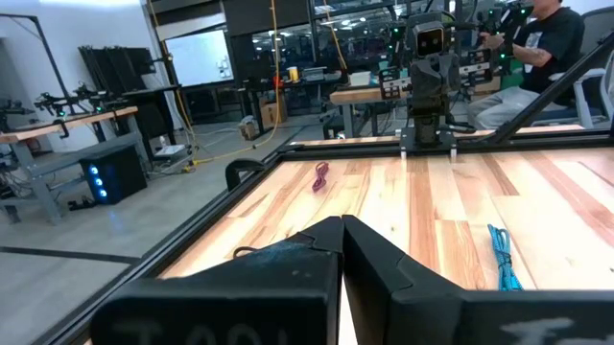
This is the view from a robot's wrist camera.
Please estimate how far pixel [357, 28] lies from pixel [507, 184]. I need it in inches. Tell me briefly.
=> The vector from pixel [357, 28] to pixel [507, 184] has a length of 149.6 in.
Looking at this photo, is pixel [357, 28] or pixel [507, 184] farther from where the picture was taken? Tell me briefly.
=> Of the two, pixel [357, 28] and pixel [507, 184], the farther is pixel [357, 28].
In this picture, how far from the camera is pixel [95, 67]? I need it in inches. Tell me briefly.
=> The depth of pixel [95, 67] is 140.6 in.
